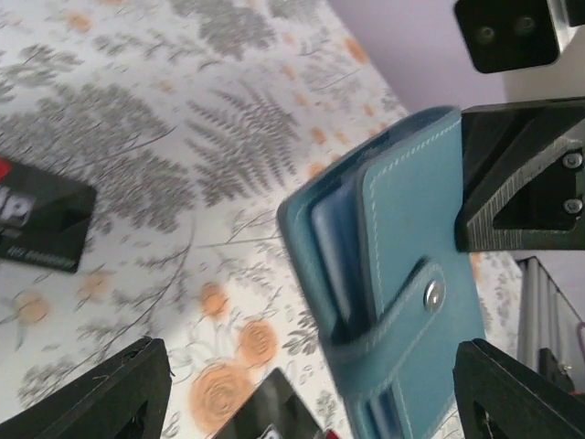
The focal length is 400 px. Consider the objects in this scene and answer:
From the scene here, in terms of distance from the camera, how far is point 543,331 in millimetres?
551

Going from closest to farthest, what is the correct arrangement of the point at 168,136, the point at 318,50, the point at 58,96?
the point at 58,96 < the point at 168,136 < the point at 318,50

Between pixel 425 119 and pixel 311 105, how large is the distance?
0.999ft

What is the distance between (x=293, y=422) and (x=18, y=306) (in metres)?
0.160

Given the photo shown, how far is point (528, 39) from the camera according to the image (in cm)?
17.3

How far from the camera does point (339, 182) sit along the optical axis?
102 mm

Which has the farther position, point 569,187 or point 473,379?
point 569,187

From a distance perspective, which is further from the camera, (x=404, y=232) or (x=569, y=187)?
(x=569, y=187)

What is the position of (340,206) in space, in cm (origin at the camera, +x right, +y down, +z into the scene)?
(1.2, -0.3, 10.0)

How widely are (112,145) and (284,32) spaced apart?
286mm

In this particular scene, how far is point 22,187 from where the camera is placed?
0.199 meters

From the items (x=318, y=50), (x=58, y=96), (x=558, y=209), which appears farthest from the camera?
(x=318, y=50)

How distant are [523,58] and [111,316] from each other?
235 mm

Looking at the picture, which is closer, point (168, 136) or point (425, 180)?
point (425, 180)

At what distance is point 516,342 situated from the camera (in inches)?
19.30

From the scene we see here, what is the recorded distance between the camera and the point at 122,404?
0.253 feet

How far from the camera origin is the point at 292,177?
1.122 ft

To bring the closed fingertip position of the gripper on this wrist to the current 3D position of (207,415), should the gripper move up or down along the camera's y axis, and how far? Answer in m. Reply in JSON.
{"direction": "down", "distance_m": 0.069}

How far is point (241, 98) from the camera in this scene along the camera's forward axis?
0.347 metres

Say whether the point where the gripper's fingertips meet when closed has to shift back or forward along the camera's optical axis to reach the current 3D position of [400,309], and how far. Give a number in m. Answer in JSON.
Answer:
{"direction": "forward", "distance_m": 0.020}

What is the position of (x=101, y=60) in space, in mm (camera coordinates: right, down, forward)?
(-128, -106, 266)

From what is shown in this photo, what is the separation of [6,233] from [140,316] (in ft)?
0.238

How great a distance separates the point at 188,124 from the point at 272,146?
7.9 centimetres

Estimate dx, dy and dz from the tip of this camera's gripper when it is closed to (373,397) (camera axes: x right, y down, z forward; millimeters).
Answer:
(19, 18, 21)

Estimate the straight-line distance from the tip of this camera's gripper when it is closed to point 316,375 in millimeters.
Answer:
185

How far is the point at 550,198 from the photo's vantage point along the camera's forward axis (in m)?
0.172

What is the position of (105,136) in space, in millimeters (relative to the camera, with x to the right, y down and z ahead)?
(-113, -50, 243)
